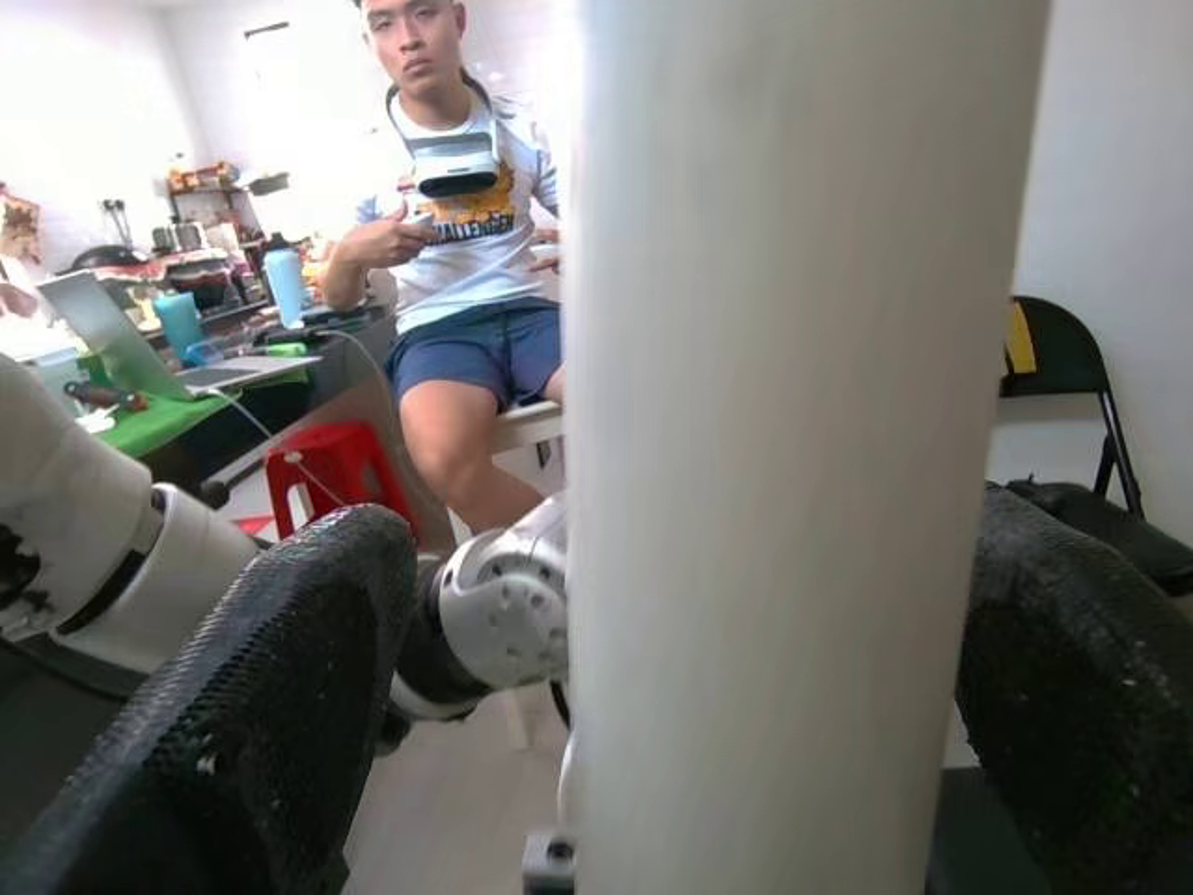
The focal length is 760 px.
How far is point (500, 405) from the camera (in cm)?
111.0
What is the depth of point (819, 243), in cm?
5.5
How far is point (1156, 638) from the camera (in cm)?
6.5
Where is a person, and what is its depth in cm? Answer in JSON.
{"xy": [468, 280], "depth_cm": 117.5}
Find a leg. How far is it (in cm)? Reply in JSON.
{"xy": [802, 450], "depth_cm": 5.8}
